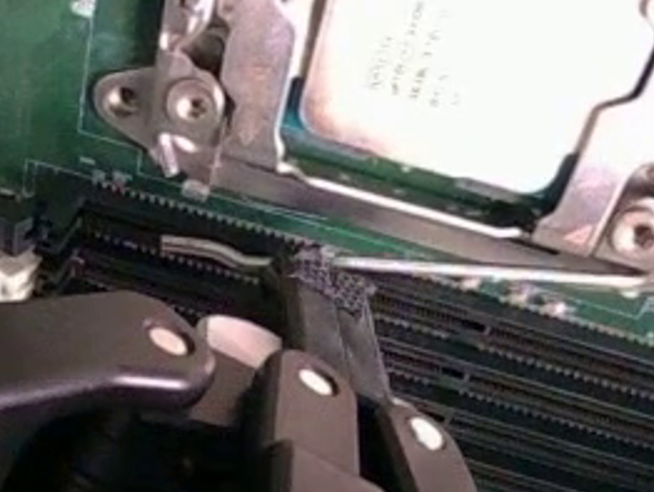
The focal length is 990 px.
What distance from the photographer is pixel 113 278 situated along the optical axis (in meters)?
0.169

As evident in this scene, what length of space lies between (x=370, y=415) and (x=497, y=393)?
0.051 m

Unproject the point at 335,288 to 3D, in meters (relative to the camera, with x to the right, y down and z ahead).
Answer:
(0.001, 0.007, 0.152)

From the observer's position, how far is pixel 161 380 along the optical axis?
104 millimetres

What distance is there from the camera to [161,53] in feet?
0.491

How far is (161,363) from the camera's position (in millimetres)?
107

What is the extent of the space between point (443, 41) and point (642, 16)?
0.084 ft

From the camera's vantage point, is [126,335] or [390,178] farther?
[390,178]

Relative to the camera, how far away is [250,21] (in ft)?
0.470

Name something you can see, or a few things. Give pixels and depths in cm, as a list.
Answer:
- thin locking lever (562, 278): 15.2 cm

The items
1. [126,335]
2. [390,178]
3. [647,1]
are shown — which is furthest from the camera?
[390,178]

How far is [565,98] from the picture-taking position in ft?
0.469

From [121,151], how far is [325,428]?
7.3cm

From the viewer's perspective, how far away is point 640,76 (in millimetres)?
141

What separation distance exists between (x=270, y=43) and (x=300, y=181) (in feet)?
0.077

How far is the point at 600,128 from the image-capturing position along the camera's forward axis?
14.4 centimetres

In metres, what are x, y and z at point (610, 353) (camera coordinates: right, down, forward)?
(0.046, 0.018, 0.166)

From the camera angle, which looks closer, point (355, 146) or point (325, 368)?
point (325, 368)
